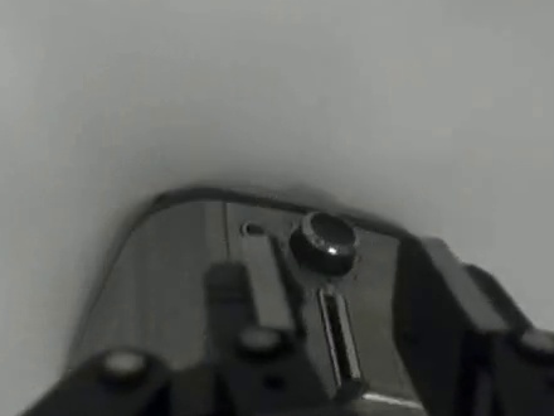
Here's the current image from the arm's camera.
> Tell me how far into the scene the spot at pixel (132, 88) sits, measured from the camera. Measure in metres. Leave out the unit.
0.388
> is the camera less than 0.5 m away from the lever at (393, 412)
yes
